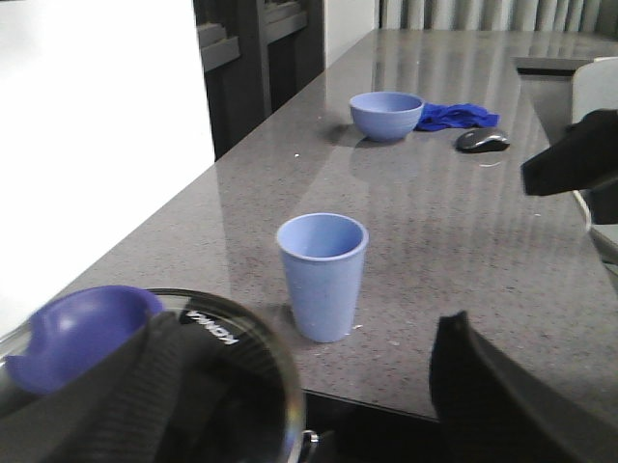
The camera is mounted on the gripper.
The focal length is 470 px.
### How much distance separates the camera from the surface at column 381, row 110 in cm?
102.7 cm

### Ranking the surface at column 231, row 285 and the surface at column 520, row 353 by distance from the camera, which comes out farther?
the surface at column 231, row 285

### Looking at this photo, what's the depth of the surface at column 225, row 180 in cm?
79.7 cm

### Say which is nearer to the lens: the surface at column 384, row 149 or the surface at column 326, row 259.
the surface at column 326, row 259

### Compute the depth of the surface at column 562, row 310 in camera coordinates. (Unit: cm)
50.7 cm

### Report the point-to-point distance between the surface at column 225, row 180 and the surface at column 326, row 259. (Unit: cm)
42.6 cm

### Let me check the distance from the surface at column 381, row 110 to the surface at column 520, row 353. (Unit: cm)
67.6 cm

